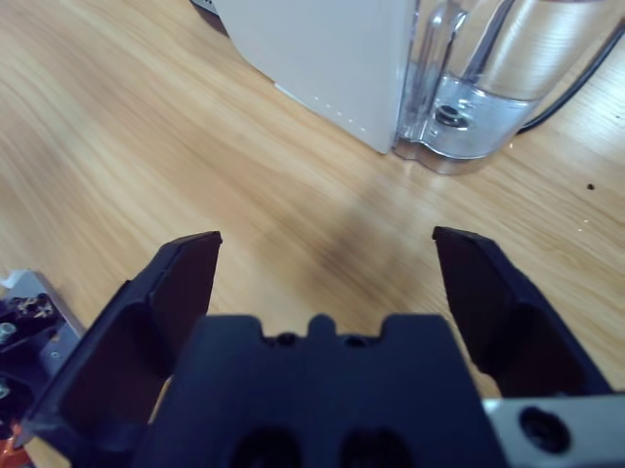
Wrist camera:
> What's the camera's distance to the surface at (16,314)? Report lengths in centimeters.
Roughly 21.1cm.
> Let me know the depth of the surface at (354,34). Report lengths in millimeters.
Around 145mm.
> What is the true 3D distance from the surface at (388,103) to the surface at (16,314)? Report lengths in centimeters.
approx 30.5cm
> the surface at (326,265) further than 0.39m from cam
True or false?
False
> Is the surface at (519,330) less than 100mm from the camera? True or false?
True
